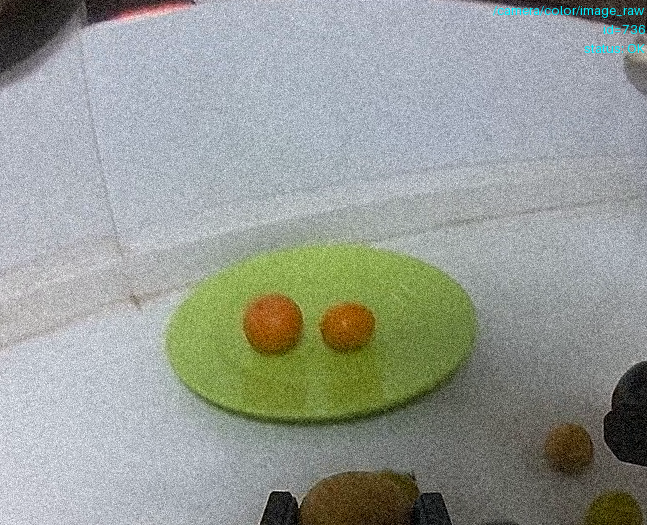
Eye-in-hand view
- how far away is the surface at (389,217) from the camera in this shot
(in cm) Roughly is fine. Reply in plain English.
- It's roughly 52 cm from the lens.
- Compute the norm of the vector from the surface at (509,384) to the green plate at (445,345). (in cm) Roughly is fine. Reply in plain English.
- That's roughly 5 cm.
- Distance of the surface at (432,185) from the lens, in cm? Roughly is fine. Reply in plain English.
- The camera is 53 cm from the surface at (432,185).
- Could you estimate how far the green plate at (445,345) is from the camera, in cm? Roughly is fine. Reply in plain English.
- The depth is 33 cm.
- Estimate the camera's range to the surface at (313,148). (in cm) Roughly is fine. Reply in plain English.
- The camera is 48 cm from the surface at (313,148).
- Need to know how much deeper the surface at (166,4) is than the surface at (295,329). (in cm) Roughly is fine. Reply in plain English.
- 7 cm farther.
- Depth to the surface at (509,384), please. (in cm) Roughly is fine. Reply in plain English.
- 31 cm or so.
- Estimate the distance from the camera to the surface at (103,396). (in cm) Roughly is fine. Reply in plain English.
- Roughly 33 cm from the viewpoint.
